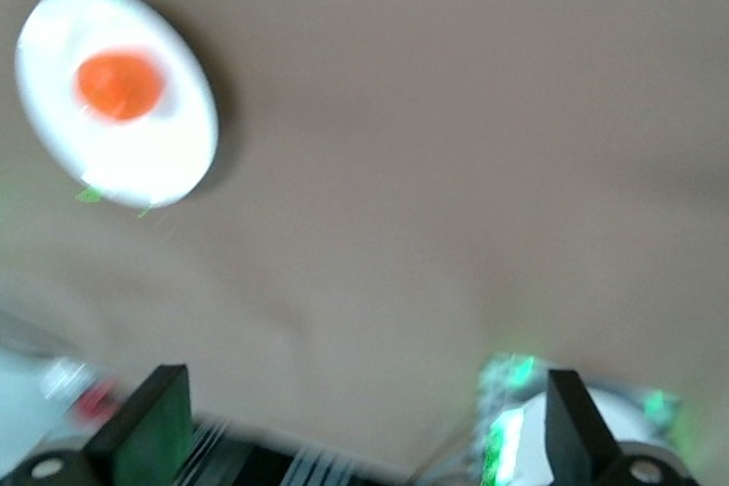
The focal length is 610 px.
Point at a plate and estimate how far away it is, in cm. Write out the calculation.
Pixel: (165, 168)
Edges: (31, 10), (199, 179)
Size in pixels = √((199 − 31)² + (179 − 10)²) = 238 px
Real size ≈ 23.0 cm
Depth = focal length × real size ÷ size in pixels = 610 × 23.0 ÷ 238 = 58.9 cm
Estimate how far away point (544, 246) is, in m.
0.563
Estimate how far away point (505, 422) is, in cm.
66.6
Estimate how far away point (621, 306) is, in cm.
56.8
